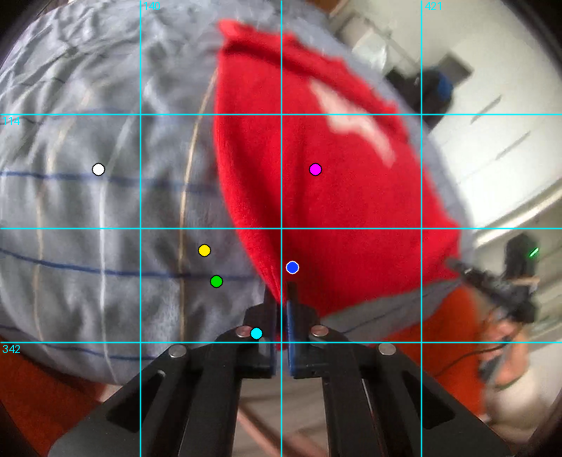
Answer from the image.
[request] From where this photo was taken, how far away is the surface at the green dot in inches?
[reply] 4.2 in.
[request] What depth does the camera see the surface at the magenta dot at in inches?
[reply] 5.5 in.
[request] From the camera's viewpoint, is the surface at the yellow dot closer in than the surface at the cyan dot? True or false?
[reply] False.
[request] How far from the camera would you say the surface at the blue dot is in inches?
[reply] 4.5 in.
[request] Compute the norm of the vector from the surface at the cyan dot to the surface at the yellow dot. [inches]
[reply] 2.0 in.
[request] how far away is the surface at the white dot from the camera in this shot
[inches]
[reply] 3.1 in.
